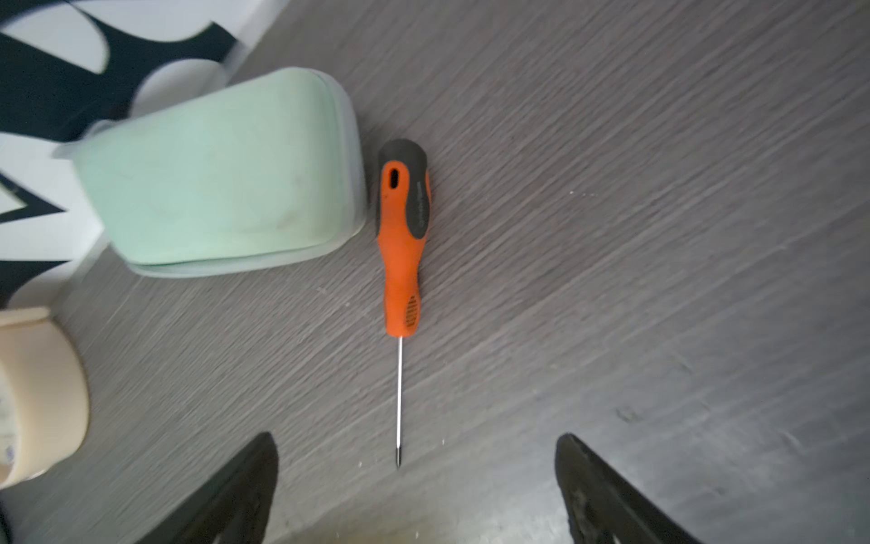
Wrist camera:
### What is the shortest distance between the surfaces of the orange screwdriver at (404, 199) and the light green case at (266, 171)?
1 centimetre

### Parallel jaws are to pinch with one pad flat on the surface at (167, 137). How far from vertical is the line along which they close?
3 degrees

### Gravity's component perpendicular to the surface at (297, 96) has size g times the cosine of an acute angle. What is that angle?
32 degrees

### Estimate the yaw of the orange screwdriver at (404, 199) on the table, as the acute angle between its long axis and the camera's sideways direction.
89 degrees

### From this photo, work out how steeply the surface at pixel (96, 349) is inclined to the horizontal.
0 degrees

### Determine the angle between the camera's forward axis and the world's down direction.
17 degrees

